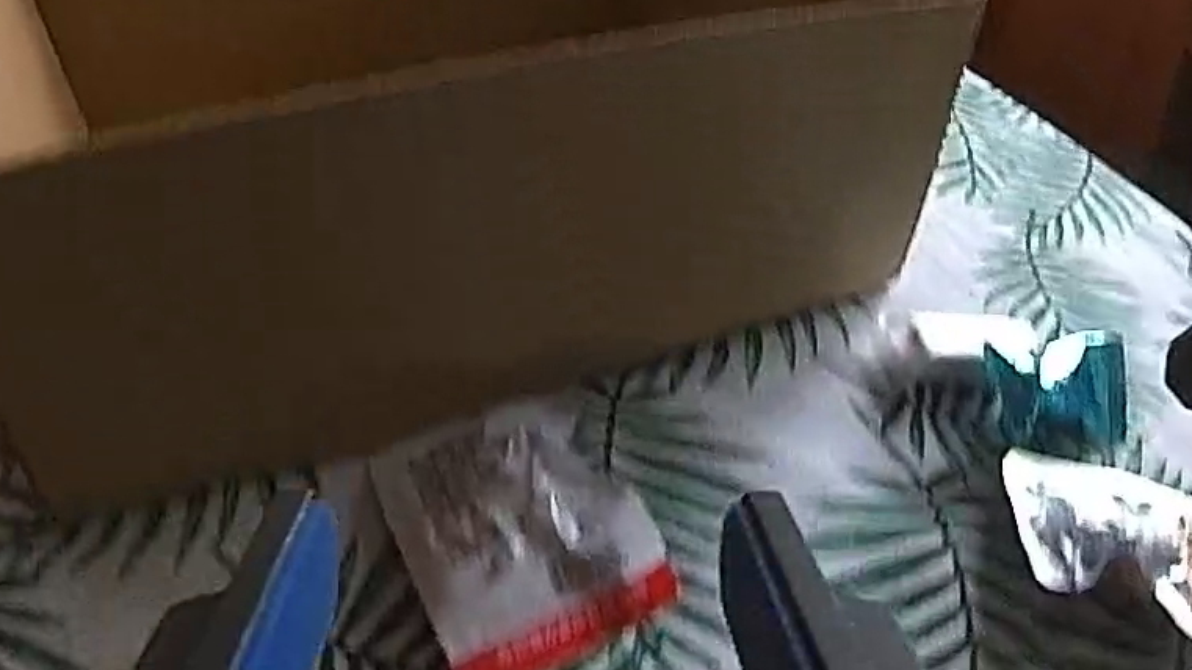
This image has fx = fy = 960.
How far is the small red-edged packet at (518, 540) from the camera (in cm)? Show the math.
Real span: about 6.1 cm
Opposite edges: (417, 586), (630, 491)
Apparent span = sqrt((630 - 417)^2 + (586 - 491)^2) = 233 px
Distance = focal length * real span / apparent span = 960 * 6.1 / 233 = 25.1 cm
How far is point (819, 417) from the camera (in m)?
0.295
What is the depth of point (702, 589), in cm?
24.4
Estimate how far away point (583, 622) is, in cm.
23.2
